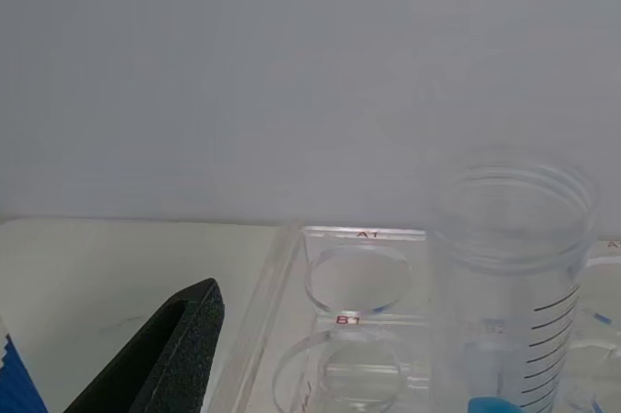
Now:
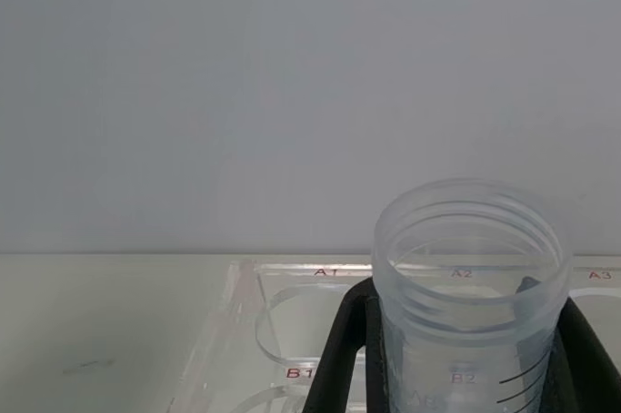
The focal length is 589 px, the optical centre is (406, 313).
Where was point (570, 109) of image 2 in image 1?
[597, 88]
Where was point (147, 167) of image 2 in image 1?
[195, 131]
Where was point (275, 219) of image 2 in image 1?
[312, 185]
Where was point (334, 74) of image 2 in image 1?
[380, 48]
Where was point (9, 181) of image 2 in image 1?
[59, 142]
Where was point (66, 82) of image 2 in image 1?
[126, 47]
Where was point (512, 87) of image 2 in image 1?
[545, 66]
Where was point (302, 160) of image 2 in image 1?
[343, 129]
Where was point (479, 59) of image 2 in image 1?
[517, 38]
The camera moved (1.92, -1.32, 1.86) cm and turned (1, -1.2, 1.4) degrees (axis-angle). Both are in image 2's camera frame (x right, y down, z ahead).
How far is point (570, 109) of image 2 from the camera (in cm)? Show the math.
Match in image 1: (597, 88)
Lens distortion: small
Without the rotation = (597, 88) rotated by (-1, 1.2, -1.4) degrees = (604, 93)
Disparity in x = 604 − 570 = 34 px
Pixels from centre = 604 − 406 = 198 px
Depth = (focal length × move right − pixels from centre × move ahead) / disparity = (589 × 1.92 − 198 × 1.86) / 34 = (1130.88 − 368.28) / 34 = 762.6 / 34 = 22.4 cm
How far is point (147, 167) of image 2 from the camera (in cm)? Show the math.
Match in image 1: (195, 131)
Lens distortion: small
Without the rotation = (195, 131) rotated by (-1, 1.2, -1.4) degrees = (206, 148)
Disparity in x = 206 − 147 = 59 px
Pixels from centre = 206 − 406 = -200 px
Depth = (focal length × move right − pixels from centre × move ahead) / disparity = (589 × 1.92 − (-200) × 1.86) / 59 = (1130.88 − (-372)) / 59 = 1502.88 / 59 = 25.5 cm
